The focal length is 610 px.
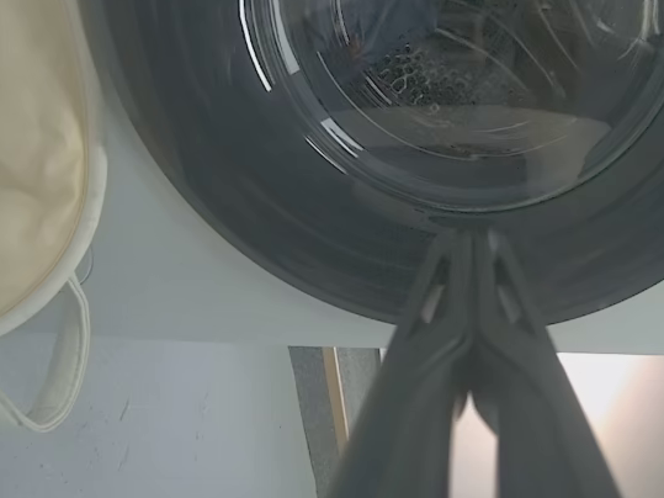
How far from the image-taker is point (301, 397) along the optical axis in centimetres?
164.6

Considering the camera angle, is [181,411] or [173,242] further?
[181,411]

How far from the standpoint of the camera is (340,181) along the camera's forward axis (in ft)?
1.584

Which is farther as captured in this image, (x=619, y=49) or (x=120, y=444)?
(x=120, y=444)

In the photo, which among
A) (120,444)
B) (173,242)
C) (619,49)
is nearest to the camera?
(619,49)

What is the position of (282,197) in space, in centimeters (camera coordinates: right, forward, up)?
(-3.7, 49.4, 4.0)

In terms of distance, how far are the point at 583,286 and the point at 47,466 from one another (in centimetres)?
67.1

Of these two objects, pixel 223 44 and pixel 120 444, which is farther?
pixel 120 444

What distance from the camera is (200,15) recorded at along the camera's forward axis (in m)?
0.427

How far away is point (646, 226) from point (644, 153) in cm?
5.5

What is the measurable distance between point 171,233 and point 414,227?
228 millimetres

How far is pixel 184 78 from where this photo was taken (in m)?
0.449

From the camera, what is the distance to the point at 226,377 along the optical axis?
4.072ft

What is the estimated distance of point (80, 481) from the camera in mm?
879

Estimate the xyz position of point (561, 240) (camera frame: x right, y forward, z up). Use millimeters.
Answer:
(173, 443, 4)

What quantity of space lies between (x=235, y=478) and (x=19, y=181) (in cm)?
98.5

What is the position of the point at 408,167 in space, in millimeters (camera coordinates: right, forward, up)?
(60, 484, 65)

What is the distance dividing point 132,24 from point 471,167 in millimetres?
259

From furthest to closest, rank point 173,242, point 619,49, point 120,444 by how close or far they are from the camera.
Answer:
point 120,444 → point 173,242 → point 619,49

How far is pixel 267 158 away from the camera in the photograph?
484 mm

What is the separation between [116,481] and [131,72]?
67.5 centimetres

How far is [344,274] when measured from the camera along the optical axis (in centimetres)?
50.3

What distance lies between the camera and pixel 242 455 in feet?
4.383
